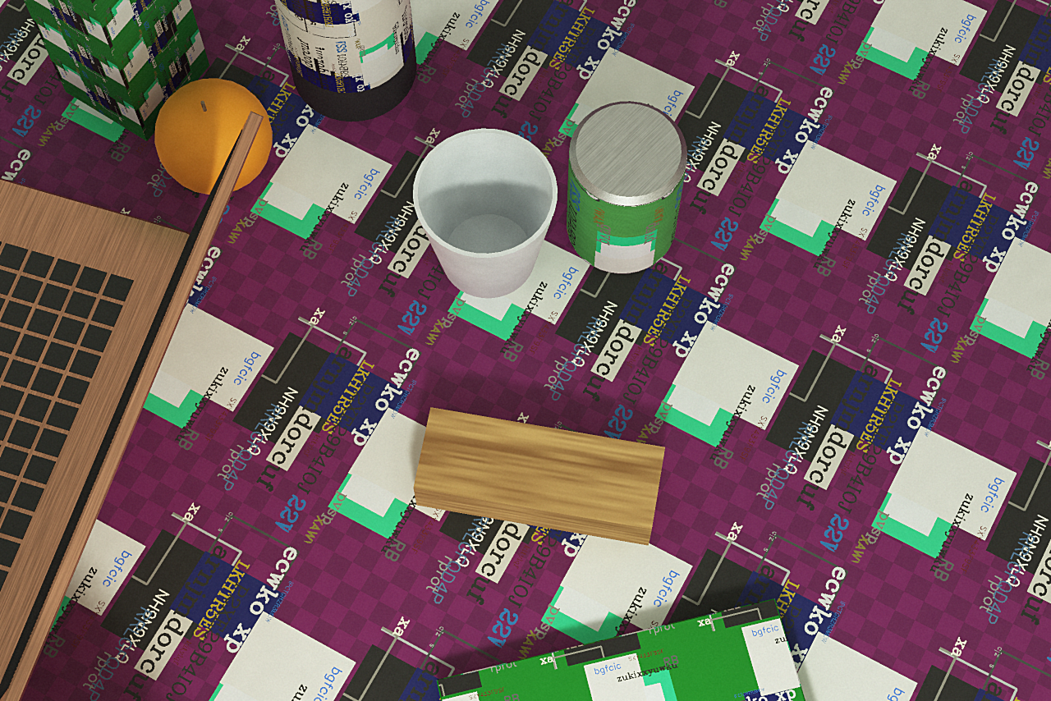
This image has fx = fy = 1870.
Q: How far is the cup at [485, 208] from where the picture was taken? Answer in a sentence.
A: I'd say 1265 mm.
Q: Estimate how far from the lens the block at [539, 476] is. Answer in a sentence.
A: I'd say 1166 mm.
Q: Taking 700 mm as the threshold, is the spot at [117, 318] beyond it from the camera? Write 1 for yes and 0 for no.
A: 1
Q: distance camera the spot at [609, 276]
Tell me briefly.
A: 1257 mm.
Q: Depth estimate for the can at [625, 186], please. Tell me briefly.
A: 1159 mm.
Q: What's the distance to the spot at [622, 152] from the camera position? Answer in a sentence.
A: Its depth is about 1168 mm.
Q: How long would a straight line from the can at [625, 186] to the cup at [485, 208] be? Tell me briefly.
A: Approximately 138 mm.
